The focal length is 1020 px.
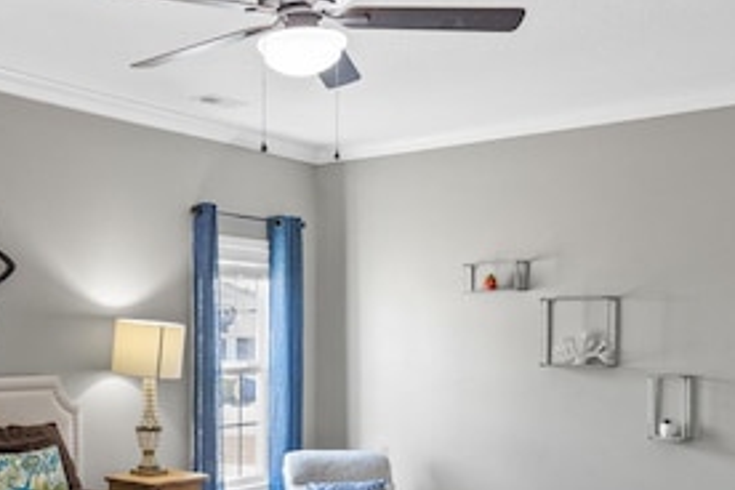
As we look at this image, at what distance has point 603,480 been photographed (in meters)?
5.80

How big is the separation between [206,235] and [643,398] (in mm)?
2525

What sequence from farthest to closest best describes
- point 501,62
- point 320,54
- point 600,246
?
point 600,246
point 501,62
point 320,54

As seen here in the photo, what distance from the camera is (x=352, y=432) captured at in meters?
6.70

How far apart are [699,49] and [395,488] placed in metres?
3.04

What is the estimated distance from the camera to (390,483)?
5915 millimetres

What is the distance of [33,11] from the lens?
3934 mm

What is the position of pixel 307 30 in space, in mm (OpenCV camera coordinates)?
(-184, -617, 3052)

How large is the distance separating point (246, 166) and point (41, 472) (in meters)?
2.72

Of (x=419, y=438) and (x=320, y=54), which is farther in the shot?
(x=419, y=438)

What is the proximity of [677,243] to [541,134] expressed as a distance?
98 cm

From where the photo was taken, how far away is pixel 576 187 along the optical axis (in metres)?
6.05

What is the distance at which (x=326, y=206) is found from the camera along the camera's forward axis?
695 centimetres

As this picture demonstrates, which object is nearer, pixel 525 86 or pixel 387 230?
pixel 525 86

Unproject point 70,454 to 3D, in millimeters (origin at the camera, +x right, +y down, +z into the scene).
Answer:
(-1428, 1008, 4728)

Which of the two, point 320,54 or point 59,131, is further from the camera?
point 59,131

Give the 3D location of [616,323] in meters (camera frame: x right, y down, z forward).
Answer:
(1.31, 0.44, 5.85)

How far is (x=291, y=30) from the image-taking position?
10.0 feet

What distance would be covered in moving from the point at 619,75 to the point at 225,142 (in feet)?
7.28

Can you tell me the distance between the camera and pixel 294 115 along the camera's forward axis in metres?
5.90

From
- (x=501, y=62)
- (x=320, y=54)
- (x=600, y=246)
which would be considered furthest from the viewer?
(x=600, y=246)

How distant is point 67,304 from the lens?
16.5 ft

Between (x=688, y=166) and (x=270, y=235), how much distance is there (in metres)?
2.37
